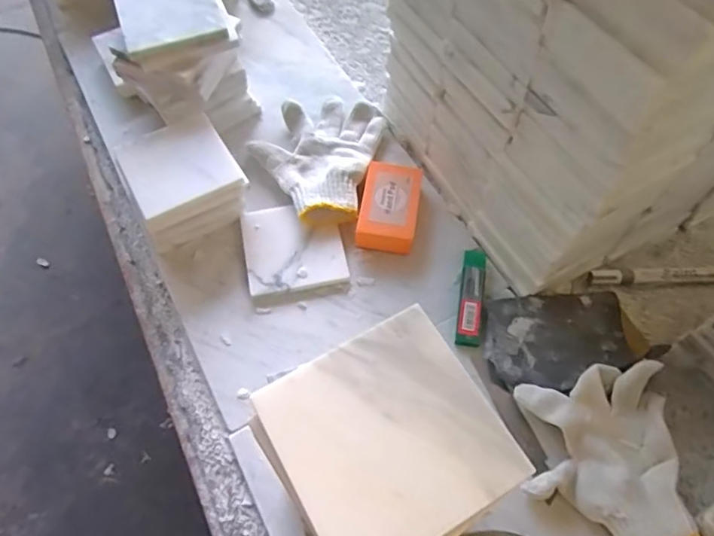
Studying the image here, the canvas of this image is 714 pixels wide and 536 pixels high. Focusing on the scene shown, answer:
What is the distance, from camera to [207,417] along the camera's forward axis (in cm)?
51.5

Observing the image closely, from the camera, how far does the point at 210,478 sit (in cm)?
49.1

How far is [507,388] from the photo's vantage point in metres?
0.513

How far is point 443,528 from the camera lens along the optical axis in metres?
0.247

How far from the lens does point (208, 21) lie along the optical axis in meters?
0.572

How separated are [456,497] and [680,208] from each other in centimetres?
45.3

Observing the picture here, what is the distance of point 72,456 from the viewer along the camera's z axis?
1.316m

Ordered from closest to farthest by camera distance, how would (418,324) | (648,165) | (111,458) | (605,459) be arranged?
(418,324) < (648,165) < (605,459) < (111,458)

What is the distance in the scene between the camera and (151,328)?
0.563 m

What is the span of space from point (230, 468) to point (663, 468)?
0.366m

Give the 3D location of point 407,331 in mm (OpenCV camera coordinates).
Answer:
(27, 33, 293)

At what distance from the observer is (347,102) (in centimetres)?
68.3

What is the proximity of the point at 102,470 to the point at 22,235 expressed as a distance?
0.734m

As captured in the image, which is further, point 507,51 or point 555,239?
point 555,239

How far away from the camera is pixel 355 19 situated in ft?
2.587

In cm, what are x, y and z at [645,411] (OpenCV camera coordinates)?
(24.9, 12.4, 48.1)

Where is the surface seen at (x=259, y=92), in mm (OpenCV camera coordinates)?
(-123, -221, 704)

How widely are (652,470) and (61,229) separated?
1.616 meters

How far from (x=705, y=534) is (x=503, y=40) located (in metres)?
0.420

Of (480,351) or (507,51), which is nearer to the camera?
(507,51)

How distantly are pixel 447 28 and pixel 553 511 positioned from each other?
1.382 ft

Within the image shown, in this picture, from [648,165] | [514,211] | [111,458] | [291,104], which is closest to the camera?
[648,165]

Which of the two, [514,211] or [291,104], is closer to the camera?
[514,211]
